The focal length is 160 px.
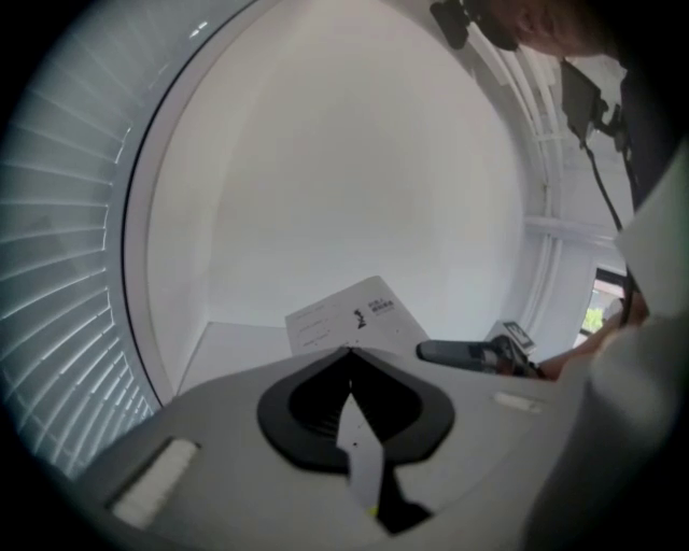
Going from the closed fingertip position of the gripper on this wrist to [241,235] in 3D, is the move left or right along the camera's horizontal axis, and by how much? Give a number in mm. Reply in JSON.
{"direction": "left", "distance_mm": 276}

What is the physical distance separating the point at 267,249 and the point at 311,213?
151mm

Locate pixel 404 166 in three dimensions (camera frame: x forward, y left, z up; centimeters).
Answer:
(47.2, -19.4, 36.3)

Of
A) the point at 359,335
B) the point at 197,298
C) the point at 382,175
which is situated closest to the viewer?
the point at 359,335

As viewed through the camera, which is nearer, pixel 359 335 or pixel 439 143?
pixel 359 335

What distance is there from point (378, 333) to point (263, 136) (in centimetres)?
50.7

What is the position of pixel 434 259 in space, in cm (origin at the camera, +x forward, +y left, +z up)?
(63.0, -36.7, 5.8)

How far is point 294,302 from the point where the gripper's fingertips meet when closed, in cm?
39.5

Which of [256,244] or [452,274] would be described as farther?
[452,274]

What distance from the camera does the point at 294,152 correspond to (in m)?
0.349

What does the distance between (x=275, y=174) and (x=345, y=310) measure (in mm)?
369

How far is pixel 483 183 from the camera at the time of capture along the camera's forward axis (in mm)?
662

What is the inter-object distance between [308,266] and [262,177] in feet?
0.875

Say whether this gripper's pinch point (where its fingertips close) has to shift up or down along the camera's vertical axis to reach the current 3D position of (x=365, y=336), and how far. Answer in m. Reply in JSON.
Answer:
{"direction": "down", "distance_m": 0.030}

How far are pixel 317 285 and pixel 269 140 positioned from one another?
16.51 inches

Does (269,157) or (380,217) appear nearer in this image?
(269,157)

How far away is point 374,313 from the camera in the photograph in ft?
0.763

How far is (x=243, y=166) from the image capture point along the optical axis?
31.8cm

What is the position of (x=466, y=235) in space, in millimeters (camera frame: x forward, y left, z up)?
(675, -585, 189)

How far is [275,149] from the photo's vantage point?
33.0 cm

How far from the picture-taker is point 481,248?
0.754 meters

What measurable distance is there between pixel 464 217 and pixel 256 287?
2.931 feet

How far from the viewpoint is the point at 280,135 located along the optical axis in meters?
0.322

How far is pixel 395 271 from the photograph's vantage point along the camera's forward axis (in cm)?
56.9

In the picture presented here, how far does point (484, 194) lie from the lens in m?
0.679

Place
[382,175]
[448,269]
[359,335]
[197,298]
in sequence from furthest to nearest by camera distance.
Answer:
[448,269] → [382,175] → [197,298] → [359,335]

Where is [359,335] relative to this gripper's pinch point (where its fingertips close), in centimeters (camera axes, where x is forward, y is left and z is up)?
(10.1, -0.9, -3.0)
